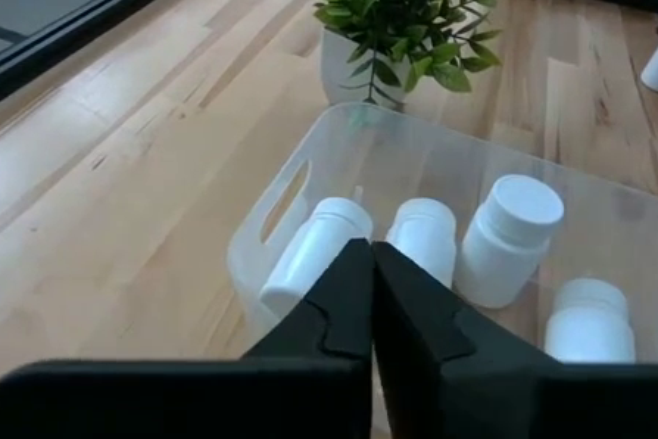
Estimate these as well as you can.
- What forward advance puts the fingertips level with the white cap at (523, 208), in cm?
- 12.4 cm
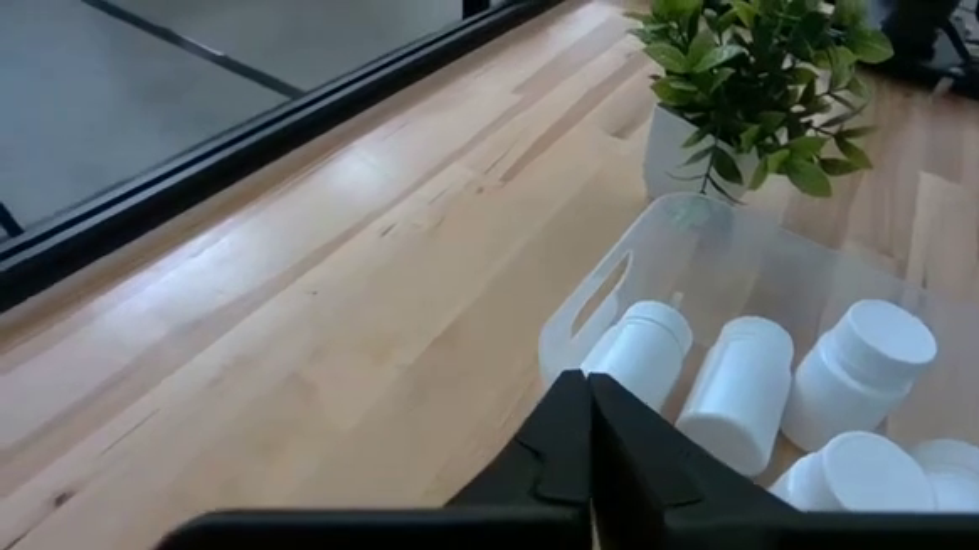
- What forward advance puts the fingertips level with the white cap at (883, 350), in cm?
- 10.4 cm
